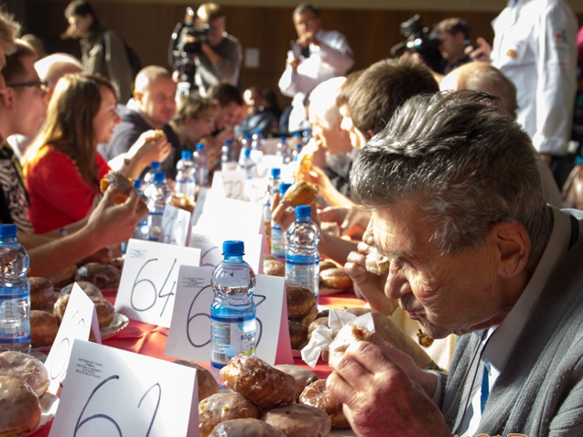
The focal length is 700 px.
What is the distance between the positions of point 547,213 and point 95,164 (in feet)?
9.43

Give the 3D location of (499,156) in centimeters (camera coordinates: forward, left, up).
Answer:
(107, -31, 9)

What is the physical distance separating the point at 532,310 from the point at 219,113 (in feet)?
18.2

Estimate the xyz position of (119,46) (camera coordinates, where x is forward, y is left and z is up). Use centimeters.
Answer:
(796, 196, 197)

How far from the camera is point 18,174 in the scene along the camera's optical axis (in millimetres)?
3241

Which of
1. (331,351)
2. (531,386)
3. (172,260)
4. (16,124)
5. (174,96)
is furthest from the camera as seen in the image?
(174,96)

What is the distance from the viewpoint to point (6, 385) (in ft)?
3.96

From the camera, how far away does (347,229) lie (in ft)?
9.98

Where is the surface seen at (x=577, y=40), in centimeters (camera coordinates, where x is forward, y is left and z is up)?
(426, -170, 106)

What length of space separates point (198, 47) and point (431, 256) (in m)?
6.76

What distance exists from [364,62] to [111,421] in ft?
39.4

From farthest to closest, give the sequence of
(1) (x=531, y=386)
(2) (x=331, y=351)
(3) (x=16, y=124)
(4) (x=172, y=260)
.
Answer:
(3) (x=16, y=124), (4) (x=172, y=260), (2) (x=331, y=351), (1) (x=531, y=386)

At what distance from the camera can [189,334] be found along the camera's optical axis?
1641 mm

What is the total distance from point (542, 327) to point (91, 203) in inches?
104

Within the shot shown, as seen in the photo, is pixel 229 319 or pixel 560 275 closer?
pixel 560 275

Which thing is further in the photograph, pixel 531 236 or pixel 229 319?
pixel 229 319

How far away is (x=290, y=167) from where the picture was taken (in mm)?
3834

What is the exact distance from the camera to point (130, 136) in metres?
4.92

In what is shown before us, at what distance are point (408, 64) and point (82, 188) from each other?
168 centimetres

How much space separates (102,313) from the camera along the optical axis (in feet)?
5.86

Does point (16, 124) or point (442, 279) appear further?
point (16, 124)

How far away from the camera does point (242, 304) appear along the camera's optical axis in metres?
1.51

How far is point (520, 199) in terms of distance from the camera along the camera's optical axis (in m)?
1.09
